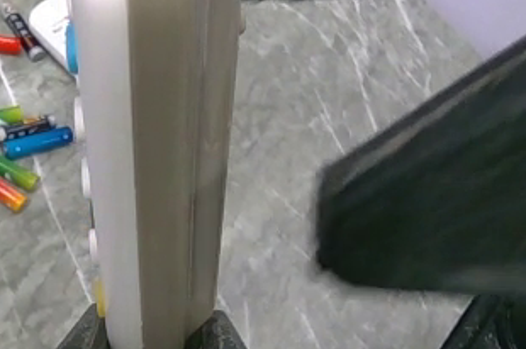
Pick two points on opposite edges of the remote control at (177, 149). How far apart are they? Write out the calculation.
Actual size ≈ 2.0 cm
Edge pixels: (87, 152), (228, 148)
Size in pixels = √((228 − 87)² + (152 − 148)²) = 141 px
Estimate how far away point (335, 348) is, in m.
0.419
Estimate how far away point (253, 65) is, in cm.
50.2
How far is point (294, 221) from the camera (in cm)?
45.1
